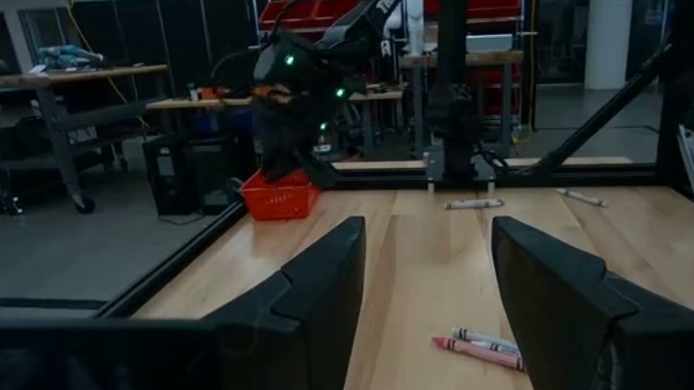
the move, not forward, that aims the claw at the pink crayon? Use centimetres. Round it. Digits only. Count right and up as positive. (4, -22)
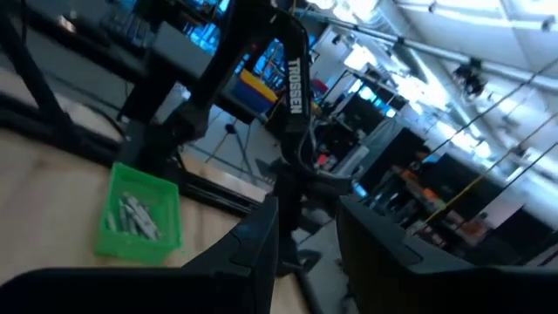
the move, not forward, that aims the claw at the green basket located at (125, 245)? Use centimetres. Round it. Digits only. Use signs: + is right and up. (-23, -19)
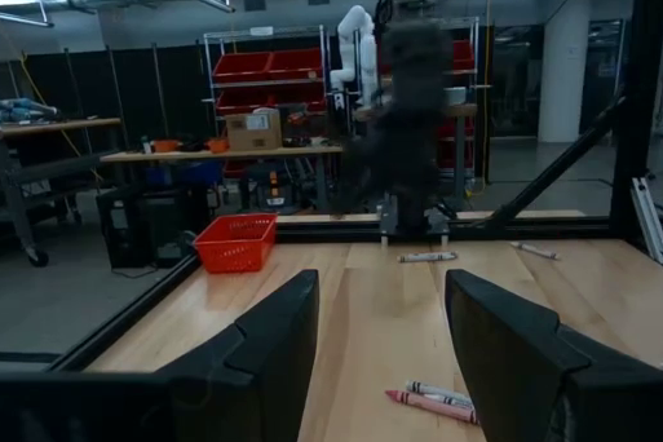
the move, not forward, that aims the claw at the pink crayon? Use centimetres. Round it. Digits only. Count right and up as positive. (4, -22)
